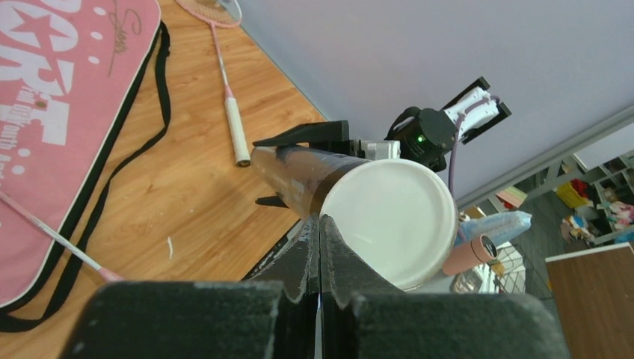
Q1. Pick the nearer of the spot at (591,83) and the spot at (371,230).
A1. The spot at (371,230).

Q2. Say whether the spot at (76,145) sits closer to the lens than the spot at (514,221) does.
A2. Yep.

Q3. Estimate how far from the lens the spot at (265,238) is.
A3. 58.7 centimeters.

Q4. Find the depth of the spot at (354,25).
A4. 80.9 centimeters.

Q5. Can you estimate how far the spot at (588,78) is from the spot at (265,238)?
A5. 71.4 centimeters.

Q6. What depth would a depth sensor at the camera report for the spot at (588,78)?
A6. 64.5 centimeters.

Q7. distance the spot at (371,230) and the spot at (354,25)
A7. 78.5 centimeters.

